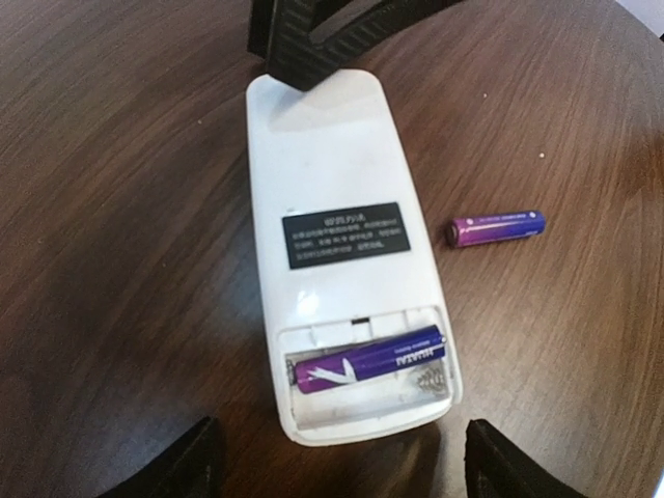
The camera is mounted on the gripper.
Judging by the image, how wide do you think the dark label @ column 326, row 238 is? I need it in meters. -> Edge to edge, the dark label @ column 326, row 238 spans 0.016 m.
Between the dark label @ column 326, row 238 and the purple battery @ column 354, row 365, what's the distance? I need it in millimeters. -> In the real scene, the dark label @ column 326, row 238 and the purple battery @ column 354, row 365 are separated by 38 mm, point to point.
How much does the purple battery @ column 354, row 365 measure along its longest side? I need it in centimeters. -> The longest measurement of the purple battery @ column 354, row 365 is around 4.3 cm.
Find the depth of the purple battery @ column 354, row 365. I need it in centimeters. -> The estimated depth of the purple battery @ column 354, row 365 from the camera is 9.3 cm.
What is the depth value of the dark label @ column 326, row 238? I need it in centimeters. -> The range from the camera to the dark label @ column 326, row 238 is 10.2 cm.
